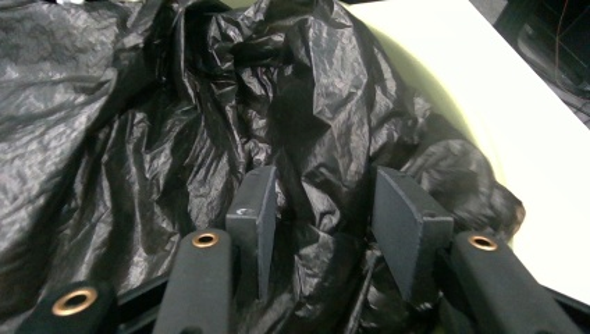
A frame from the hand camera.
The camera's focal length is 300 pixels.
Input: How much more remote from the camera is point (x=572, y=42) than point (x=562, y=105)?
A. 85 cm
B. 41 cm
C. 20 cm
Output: A
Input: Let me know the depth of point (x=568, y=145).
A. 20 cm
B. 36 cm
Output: B
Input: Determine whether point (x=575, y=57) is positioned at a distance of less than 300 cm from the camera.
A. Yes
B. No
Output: A
